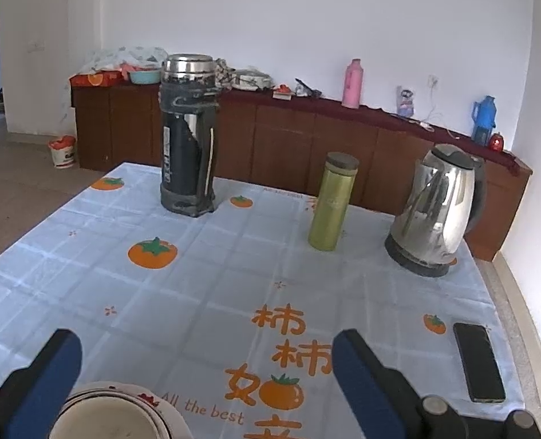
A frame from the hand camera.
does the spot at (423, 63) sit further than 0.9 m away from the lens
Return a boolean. True
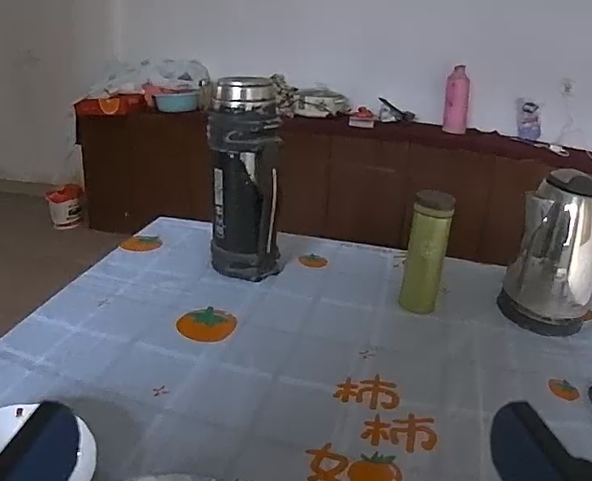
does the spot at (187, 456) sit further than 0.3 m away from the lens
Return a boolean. True
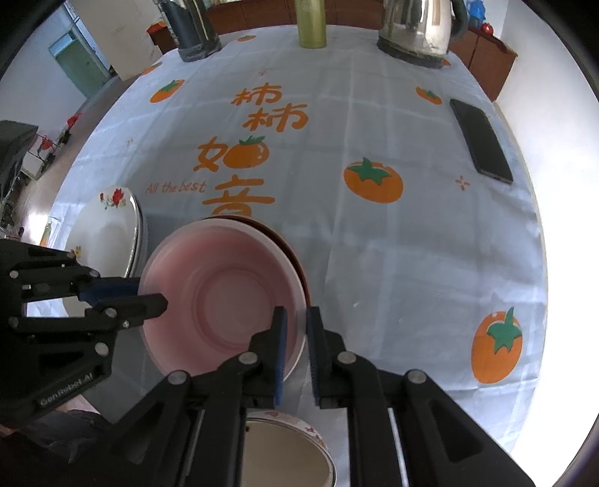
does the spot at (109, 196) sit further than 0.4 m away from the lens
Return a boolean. False
